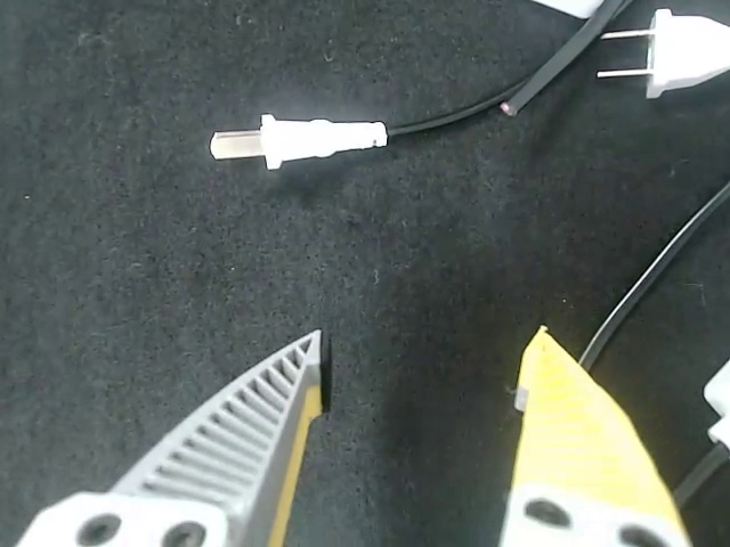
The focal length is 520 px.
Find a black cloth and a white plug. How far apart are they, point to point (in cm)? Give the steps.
Black cloth: at (161, 264), depth ≈ 16.9 cm
White plug: at (282, 141), depth ≈ 16.0 cm
Offset in the image plane ≈ 5.6 cm
Depth offset = 16.9 − 16.0 = 0.9 cm
Straight-line distance = √(offset in the image plane² + depth offset²) = √(5.6² + 0.9²) = 5.7 cm
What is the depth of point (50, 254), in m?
0.172
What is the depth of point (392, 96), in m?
0.171
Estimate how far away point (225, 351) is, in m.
0.165
